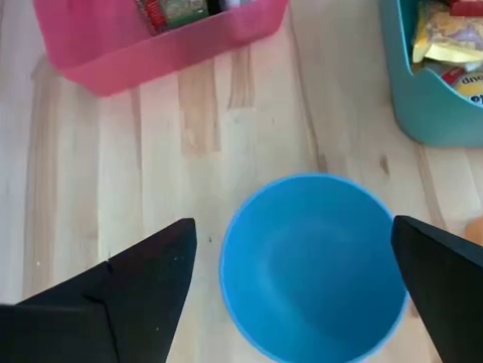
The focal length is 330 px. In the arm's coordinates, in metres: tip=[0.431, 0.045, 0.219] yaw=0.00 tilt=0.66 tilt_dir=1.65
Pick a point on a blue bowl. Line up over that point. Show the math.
Blue bowl: at (314, 264)
Going straight down, the gripper lands at: (295, 266)
Error right in the image: about 0.018 m
Error up in the image: about 0.002 m
Image right, in the arm's axes = (cos(yaw), sin(yaw)) = (cos(0.00), sin(0.00)) = (1.000, 0.000)
Image up, in the arm's axes = (-sin(yaw), cos(yaw)) = (0.000, 1.000)
Move = error right * image right + error up * image up = 0.018 * (1.000, 0.000) + 0.002 * (0.000, 1.000) = (0.018, 0.002) m
New position = tip + move = (0.431, 0.045) + (0.018, 0.002) = (0.449, 0.047) m
Distance to move = sqrt(0.018^2 + 0.002^2) = 0.018 m
Lined up before moving (within 0.02 m)? 0.018 < 0.02, so yes
